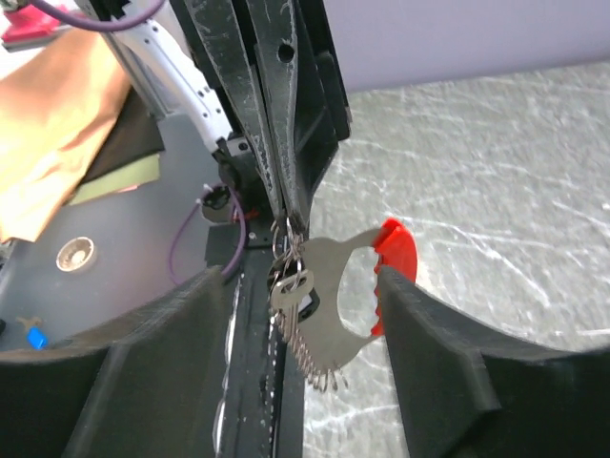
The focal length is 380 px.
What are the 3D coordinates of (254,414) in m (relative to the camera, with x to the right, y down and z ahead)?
(-0.069, 0.227, 0.451)

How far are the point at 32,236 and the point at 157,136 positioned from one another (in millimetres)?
289

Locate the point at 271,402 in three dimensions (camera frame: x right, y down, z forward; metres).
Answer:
(-0.050, 0.214, 0.456)

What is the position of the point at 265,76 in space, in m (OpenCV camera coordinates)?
(-0.021, -0.069, 0.171)

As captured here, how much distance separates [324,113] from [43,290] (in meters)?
0.620

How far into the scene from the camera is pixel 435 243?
0.542 meters

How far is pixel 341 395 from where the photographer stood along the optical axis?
44.9 centimetres

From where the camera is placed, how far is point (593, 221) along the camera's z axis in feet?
1.707

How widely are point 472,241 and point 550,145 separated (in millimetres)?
235

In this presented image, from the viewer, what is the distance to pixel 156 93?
2.577ft

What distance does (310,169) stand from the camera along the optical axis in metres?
0.199

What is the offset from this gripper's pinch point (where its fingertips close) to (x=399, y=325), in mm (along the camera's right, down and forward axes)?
(32, 11, -38)

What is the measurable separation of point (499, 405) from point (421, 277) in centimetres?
48.0

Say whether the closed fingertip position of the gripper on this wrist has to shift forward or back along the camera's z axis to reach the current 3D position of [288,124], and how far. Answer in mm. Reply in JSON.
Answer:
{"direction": "forward", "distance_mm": 20}

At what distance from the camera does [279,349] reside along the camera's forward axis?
49.2 cm

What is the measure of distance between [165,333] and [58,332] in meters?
0.592

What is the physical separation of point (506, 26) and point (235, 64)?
708 millimetres

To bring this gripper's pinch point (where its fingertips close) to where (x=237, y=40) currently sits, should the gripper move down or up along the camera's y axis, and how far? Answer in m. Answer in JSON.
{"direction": "up", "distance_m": 0.105}

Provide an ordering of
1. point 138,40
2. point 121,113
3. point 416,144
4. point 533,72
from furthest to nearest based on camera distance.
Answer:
point 121,113 → point 533,72 → point 416,144 → point 138,40

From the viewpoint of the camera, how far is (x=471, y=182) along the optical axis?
23.29 inches

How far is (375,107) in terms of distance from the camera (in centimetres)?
72.9

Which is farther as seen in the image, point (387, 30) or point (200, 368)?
point (387, 30)

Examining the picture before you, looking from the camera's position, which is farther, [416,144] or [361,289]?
[416,144]

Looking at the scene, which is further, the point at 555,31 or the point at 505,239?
the point at 555,31

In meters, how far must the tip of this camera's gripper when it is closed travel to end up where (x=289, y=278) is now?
0.030

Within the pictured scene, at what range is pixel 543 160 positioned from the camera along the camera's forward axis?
0.593 m

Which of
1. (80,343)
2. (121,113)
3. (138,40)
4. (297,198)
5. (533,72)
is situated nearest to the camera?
(80,343)
